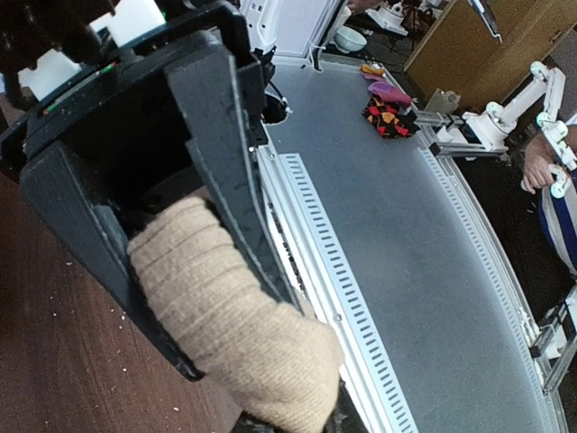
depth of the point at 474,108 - 2.304 m.
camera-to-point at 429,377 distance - 0.399 m.
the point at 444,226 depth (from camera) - 0.568 m.
